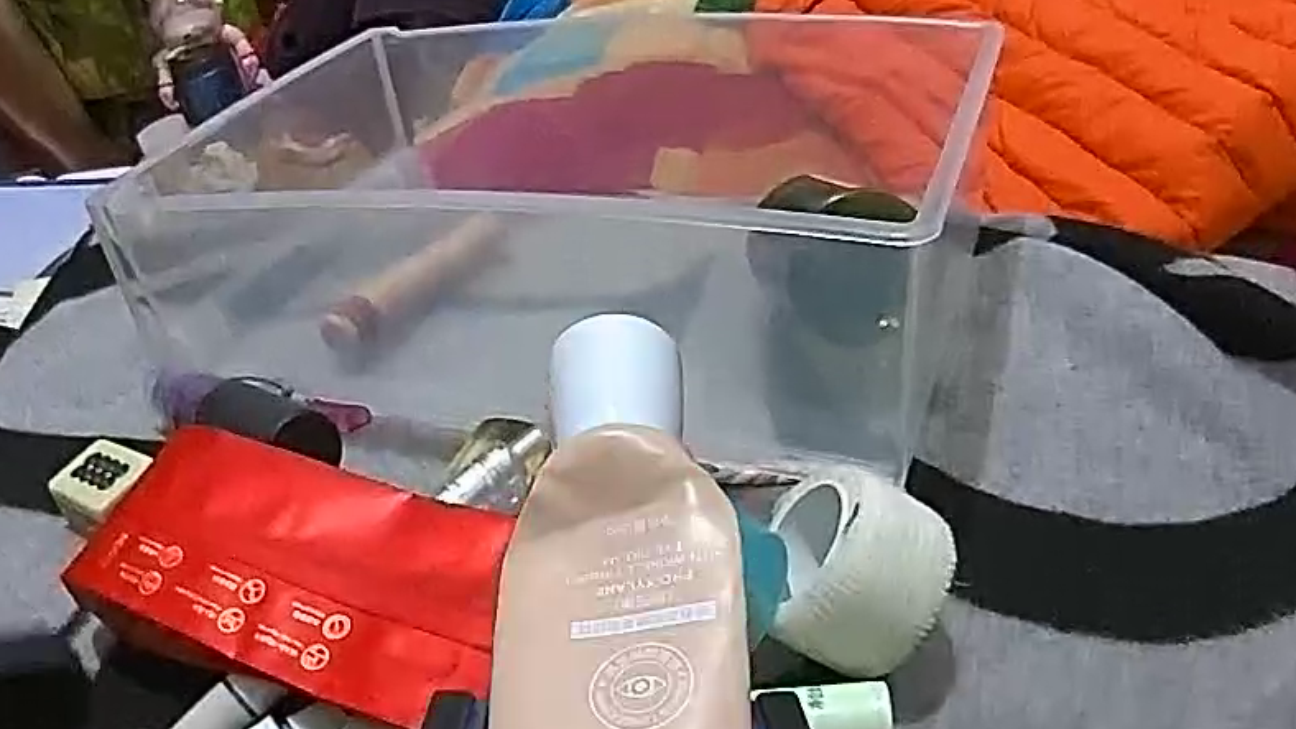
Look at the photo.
The estimated width of the tape roll located at (865, 552) is four centimetres.
Going straight from the tape roll located at (865, 552) to the grey blanket located at (1203, 708) covers eight centimetres.
